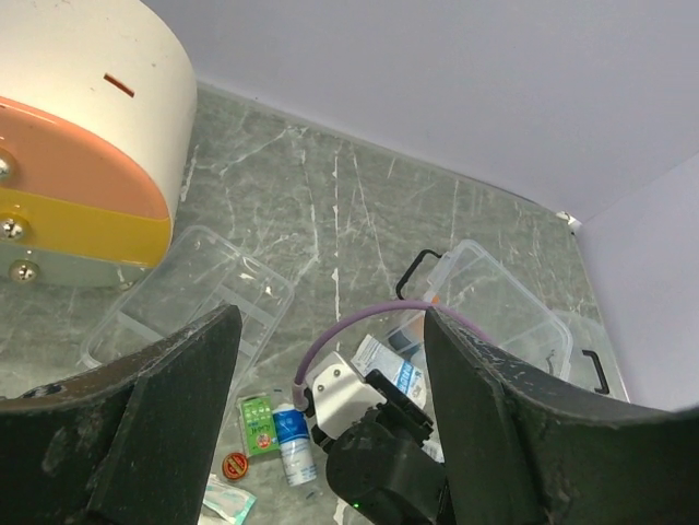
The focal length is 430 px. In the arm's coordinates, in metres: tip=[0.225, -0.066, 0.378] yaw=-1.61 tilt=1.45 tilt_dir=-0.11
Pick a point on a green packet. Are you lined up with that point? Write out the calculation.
Green packet: at (258, 429)
Going straight down, the gripper lands at: (184, 459)
Gap right in the image: about 0.066 m
Gap up in the image: about 0.032 m
Image right, in the arm's axes = (cos(yaw), sin(yaw)) = (cos(-1.61), sin(-1.61)) = (-0.039, -0.999)
Image up, in the arm's axes = (-sin(yaw), cos(yaw)) = (0.999, -0.039)
Move = gap right * image right + gap up * image up = 0.066 * (-0.039, -0.999) + 0.032 * (0.999, -0.039) = (0.029, -0.067) m
Target = tip + move = (0.225, -0.066) + (0.029, -0.067) = (0.254, -0.133) m
Length of the move = sqrt(0.029^2 + (-0.067)^2) = 0.073 m
Lined up (within 0.02 m)? 0.073 >= 0.02, so no
